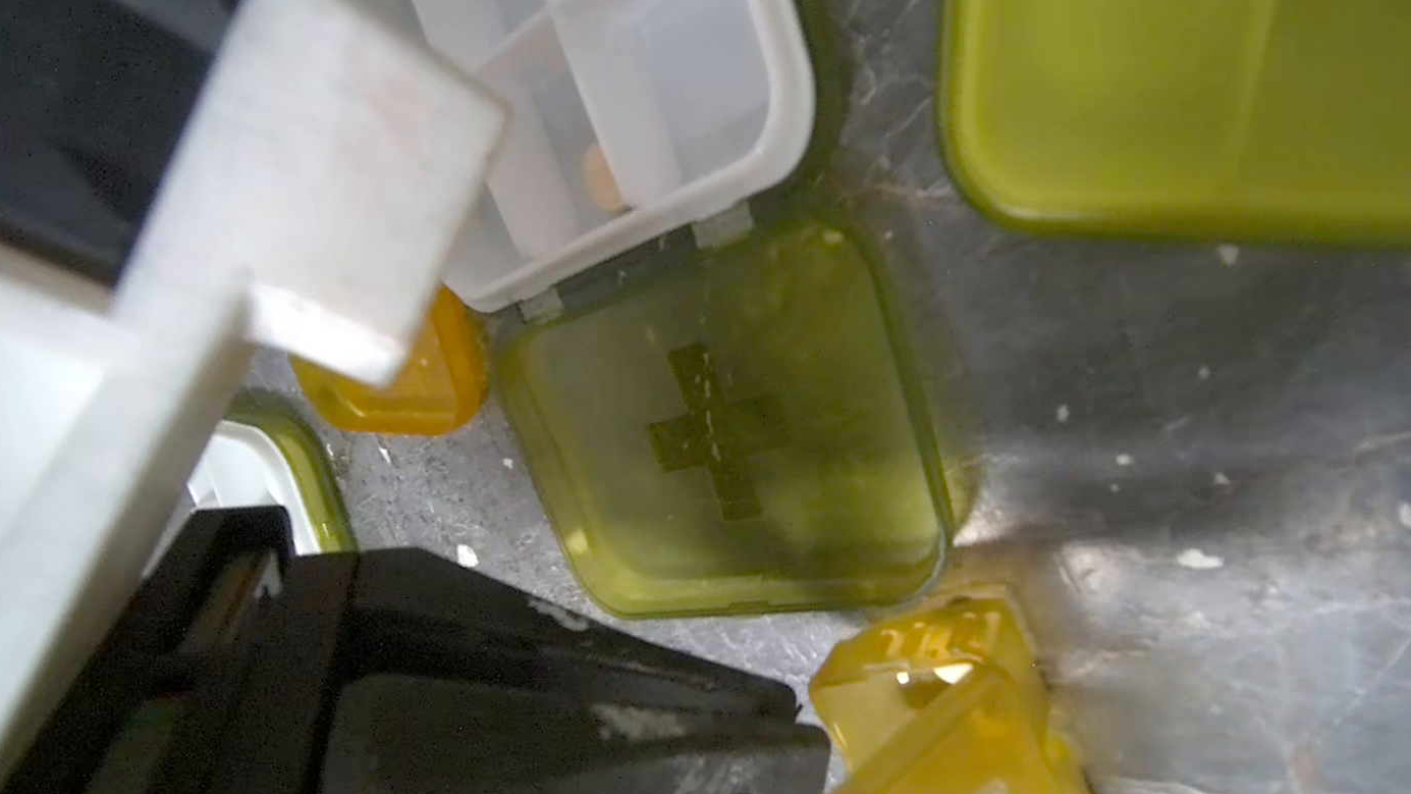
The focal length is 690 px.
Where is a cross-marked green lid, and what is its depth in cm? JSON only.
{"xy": [715, 406], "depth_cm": 14.6}
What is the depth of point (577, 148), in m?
0.122
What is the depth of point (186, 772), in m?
0.074
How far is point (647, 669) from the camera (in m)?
0.119
